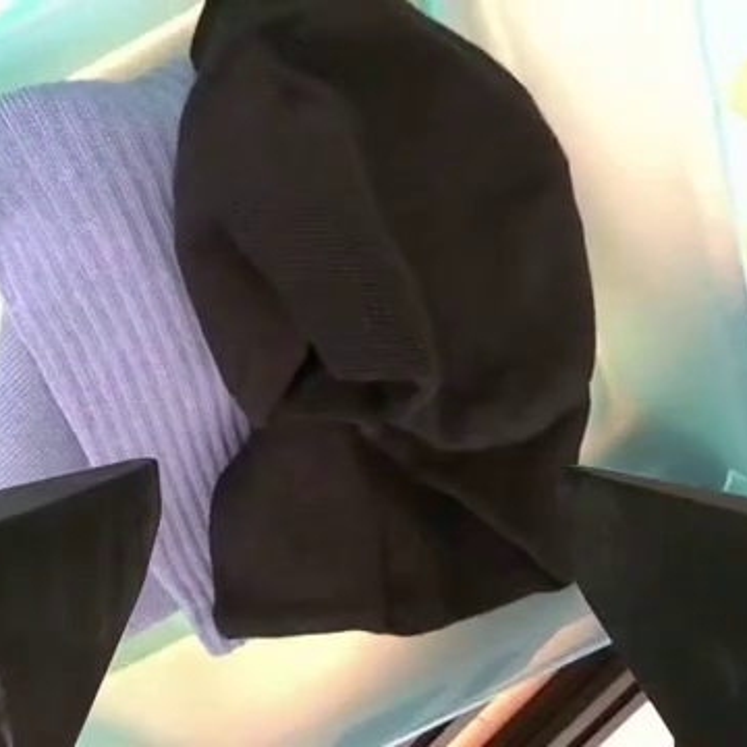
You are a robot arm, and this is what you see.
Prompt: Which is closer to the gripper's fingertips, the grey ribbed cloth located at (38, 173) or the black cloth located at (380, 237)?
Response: the black cloth

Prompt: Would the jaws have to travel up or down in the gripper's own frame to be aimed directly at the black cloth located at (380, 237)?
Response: up

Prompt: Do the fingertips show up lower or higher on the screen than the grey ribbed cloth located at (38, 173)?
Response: lower

